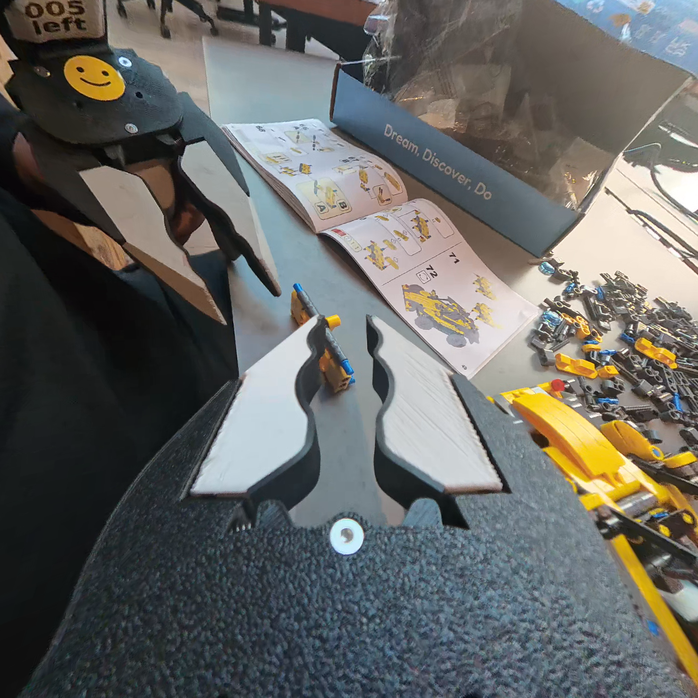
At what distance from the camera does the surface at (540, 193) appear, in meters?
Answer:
about 0.290 m
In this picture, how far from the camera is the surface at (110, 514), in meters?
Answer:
about 0.163 m
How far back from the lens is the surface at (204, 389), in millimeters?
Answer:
about 234 mm
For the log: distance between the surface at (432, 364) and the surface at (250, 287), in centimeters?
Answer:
about 16.6 cm
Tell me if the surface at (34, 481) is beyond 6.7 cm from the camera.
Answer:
yes
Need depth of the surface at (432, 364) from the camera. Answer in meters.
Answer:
about 0.102 m
